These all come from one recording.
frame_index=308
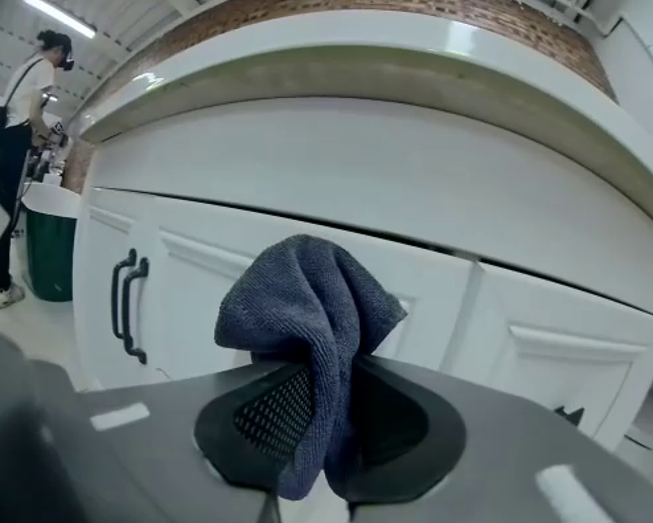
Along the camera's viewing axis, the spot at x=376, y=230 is 11.0cm out.
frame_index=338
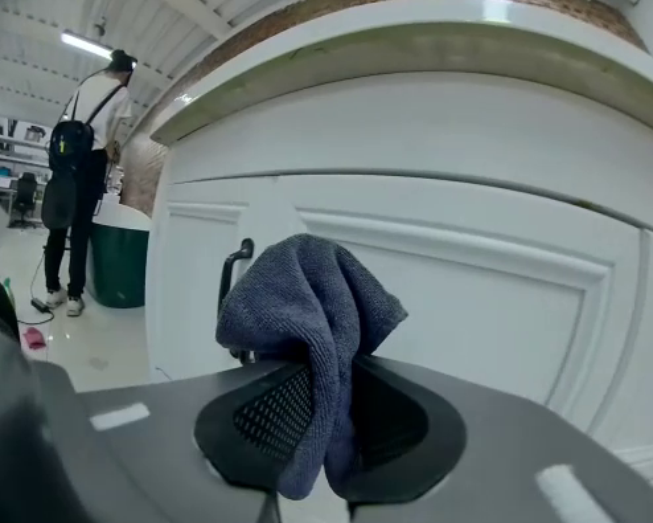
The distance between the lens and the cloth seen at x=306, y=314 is 9.6cm.
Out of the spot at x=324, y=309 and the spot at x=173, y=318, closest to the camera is the spot at x=324, y=309.
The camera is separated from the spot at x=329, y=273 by 10.4cm.
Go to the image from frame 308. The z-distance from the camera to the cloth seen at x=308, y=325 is 9.3cm.
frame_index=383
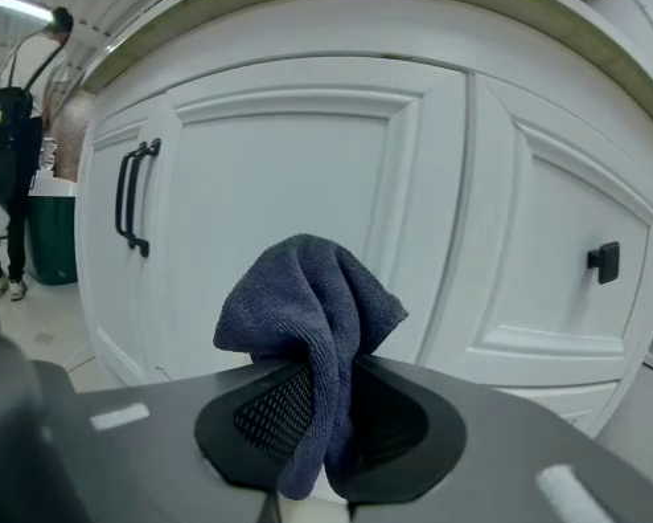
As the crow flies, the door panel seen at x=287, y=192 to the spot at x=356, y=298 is 8.4cm.
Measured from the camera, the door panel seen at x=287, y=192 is 13.1cm away.
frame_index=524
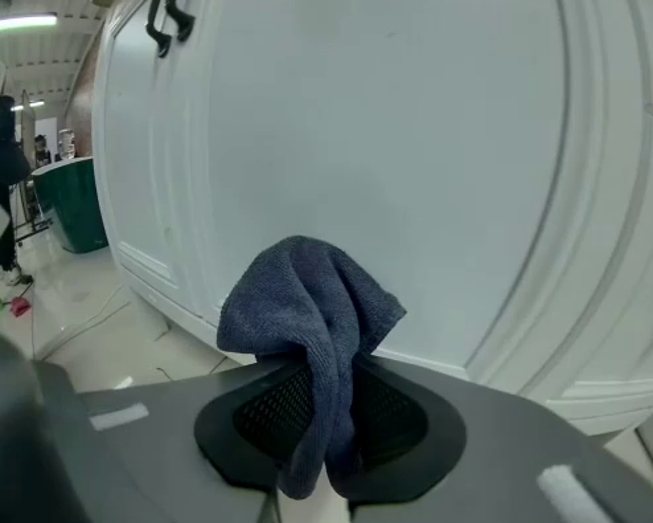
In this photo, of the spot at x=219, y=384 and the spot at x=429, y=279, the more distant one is the spot at x=429, y=279.
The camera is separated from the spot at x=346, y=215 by 9.7cm.
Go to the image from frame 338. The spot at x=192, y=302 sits 24.1cm from the camera.
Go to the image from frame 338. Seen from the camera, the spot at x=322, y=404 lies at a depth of 8.8cm.
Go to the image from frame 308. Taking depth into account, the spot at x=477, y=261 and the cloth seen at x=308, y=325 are 9.9cm apart.
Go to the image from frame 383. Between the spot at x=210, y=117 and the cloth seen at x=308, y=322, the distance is 18.3cm.
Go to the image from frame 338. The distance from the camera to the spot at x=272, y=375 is 7.5cm.
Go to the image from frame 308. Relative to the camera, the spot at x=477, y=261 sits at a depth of 9.5cm.
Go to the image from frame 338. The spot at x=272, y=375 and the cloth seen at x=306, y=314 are 3.2cm apart.
